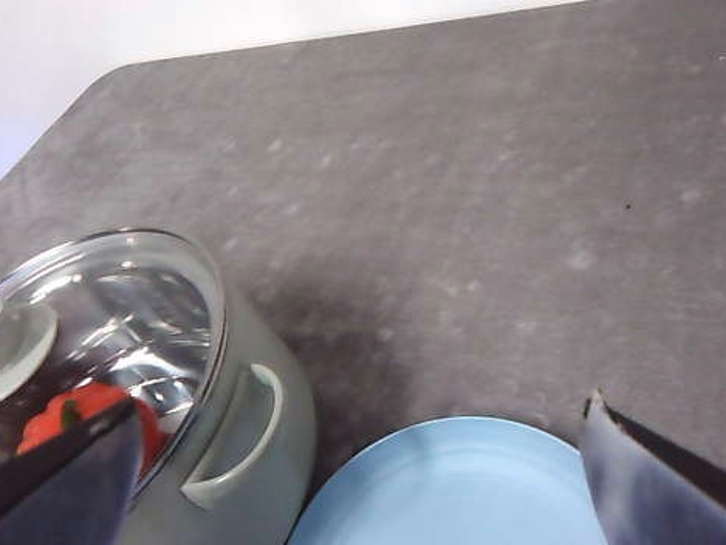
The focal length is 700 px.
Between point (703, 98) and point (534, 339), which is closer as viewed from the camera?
point (534, 339)

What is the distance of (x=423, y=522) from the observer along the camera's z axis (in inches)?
15.64

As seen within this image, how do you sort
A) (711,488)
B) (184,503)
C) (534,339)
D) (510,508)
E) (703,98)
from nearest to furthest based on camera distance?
(711,488), (184,503), (510,508), (534,339), (703,98)

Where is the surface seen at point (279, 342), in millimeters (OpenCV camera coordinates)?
(-51, 43, 428)

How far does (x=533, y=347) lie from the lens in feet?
1.482

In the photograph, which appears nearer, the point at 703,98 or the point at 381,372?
the point at 381,372

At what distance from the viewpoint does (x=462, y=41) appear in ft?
2.413

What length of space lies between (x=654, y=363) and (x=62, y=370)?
38.4cm

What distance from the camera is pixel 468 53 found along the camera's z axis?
0.713 metres

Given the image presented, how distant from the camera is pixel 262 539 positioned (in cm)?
37.6

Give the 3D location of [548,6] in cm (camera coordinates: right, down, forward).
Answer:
(18.9, -27.0, 71.7)

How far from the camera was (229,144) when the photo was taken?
2.529 ft

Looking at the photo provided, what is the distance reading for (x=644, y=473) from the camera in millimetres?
106

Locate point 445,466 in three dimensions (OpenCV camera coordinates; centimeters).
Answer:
(4.8, 11.5, 40.9)

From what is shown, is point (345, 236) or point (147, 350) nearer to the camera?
point (147, 350)

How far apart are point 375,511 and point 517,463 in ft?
0.289

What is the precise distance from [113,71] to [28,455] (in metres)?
1.054

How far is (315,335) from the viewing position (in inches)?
20.82

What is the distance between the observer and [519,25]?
0.715 m

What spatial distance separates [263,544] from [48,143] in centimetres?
76.2

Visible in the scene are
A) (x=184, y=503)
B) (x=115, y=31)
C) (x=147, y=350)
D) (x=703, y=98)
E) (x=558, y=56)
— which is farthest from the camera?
(x=115, y=31)

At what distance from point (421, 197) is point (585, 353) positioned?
214mm

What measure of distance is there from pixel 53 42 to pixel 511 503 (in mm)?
981
